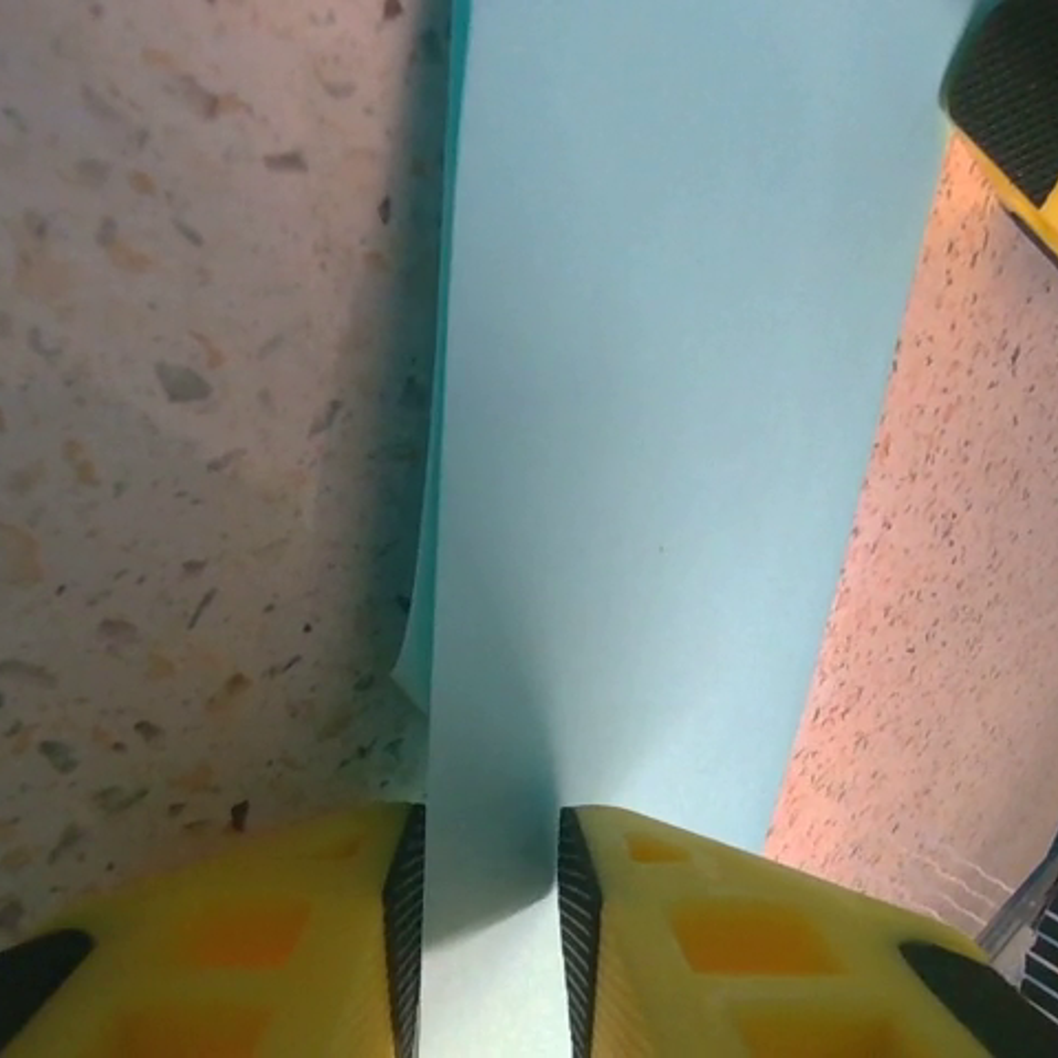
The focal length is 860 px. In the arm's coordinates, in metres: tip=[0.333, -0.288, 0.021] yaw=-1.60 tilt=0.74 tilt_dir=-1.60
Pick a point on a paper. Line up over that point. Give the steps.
Paper: pixel (695, 177)
Going straight down, the gripper lands at: (456, 810)
Error right in the picture ≈ 0.036 m
Error up in the picture ≈ 0.064 m
Picture right, in the arm's axes = (cos(yaw), sin(yaw)) = (cos(-1.60), sin(-1.60)) = (-0.029, -1.000)
Picture up, in the arm's axes = (-sin(yaw), cos(yaw)) = (1.000, -0.029)
Move = error right × picture right + error up × picture up = 0.036 × (-0.029, -1.000) + 0.064 × (1.000, -0.029) = (0.063, -0.038) m
Goal = tip + move = (0.333, -0.288) + (0.063, -0.038) = (0.396, -0.326) m
Distance to move = √(0.063² + (-0.038)²) = 0.074 m
Lined up to begin with (within 0.02 m)? 0.074 ≥ 0.02, so no
